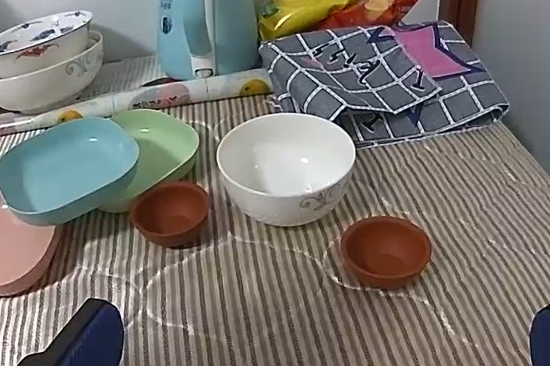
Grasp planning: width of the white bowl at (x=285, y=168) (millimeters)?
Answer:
118 millimeters
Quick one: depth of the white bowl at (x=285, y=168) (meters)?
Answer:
0.464 meters
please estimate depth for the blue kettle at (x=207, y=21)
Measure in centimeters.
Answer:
57.6 centimeters
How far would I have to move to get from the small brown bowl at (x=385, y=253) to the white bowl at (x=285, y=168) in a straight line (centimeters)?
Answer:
13.3 centimeters
